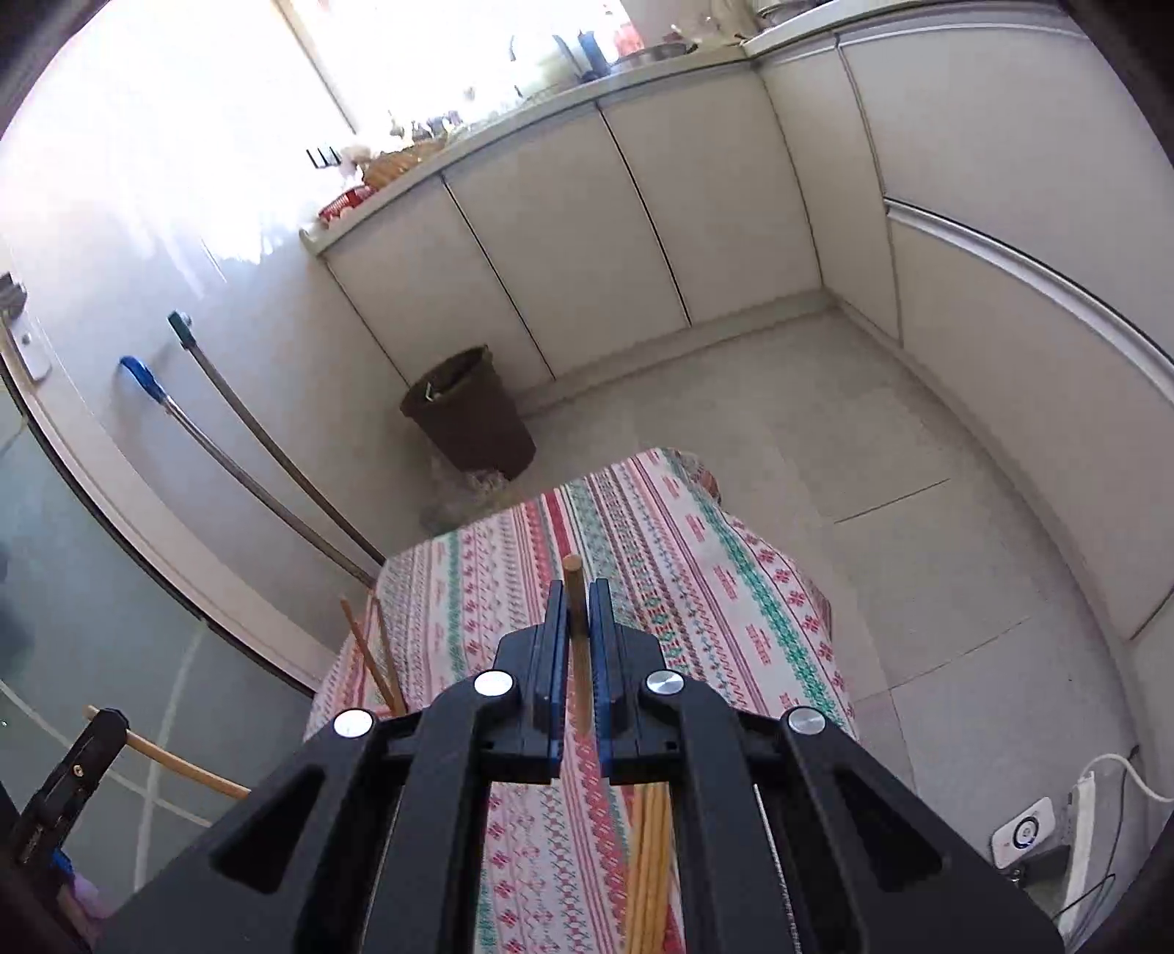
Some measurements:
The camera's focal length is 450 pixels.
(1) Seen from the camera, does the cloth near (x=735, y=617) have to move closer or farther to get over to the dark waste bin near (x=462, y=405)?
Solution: farther
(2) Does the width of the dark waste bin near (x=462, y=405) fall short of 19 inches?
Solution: Yes.
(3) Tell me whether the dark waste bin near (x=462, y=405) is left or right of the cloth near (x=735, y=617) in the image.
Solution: left
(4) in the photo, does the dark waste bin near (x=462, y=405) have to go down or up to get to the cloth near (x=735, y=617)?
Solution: down
